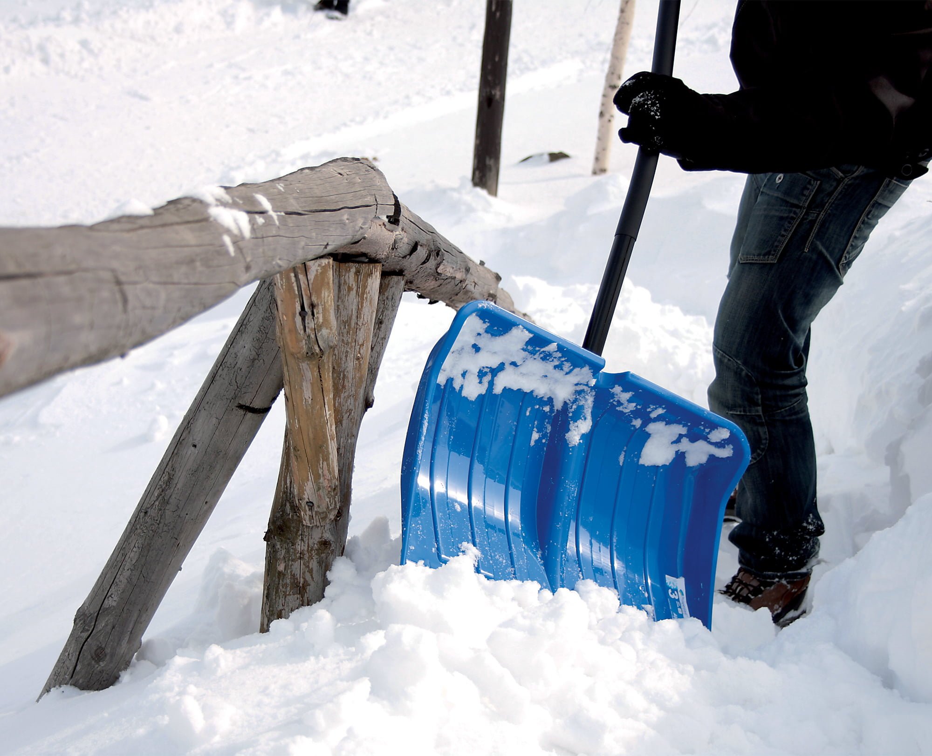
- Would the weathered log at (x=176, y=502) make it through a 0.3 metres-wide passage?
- yes
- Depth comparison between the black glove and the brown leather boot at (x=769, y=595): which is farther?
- The brown leather boot is the farther one.
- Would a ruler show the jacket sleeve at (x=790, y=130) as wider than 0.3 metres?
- no
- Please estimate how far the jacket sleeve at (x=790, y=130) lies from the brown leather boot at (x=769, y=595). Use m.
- About 0.9 metres apart.
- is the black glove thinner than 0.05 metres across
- no
